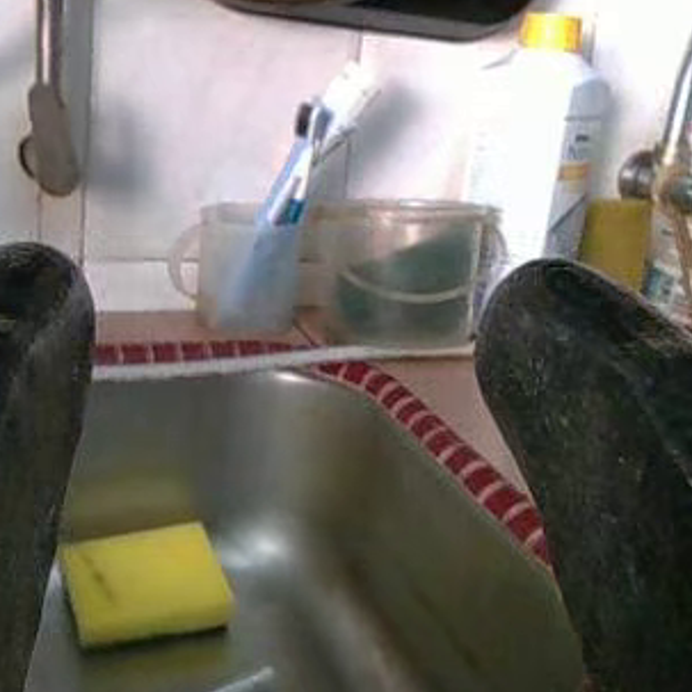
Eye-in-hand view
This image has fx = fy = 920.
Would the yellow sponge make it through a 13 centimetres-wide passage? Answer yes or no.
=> Yes
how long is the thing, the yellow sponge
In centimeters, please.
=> 9.6
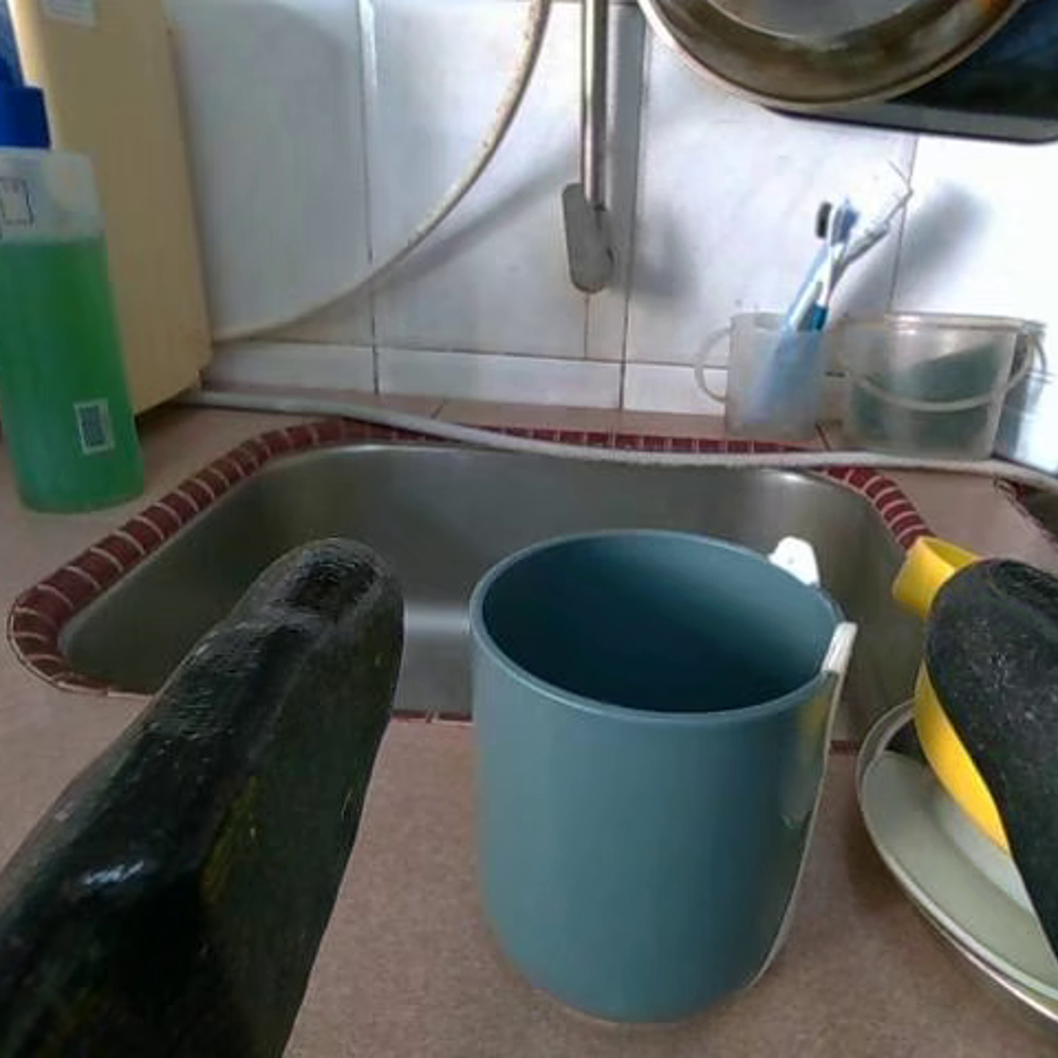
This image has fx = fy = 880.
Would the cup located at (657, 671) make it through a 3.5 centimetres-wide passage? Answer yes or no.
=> No
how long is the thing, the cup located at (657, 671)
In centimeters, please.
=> 11.6
